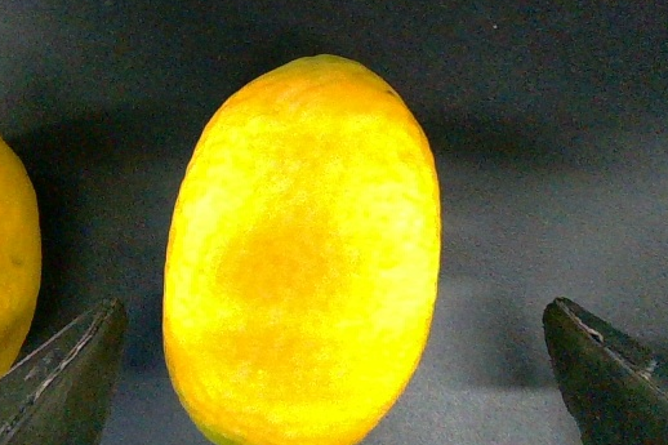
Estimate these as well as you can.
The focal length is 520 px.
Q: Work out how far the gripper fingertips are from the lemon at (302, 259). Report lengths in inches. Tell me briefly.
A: The gap between the jaw tips and the lemon at (302, 259) is about 1.0 inches.
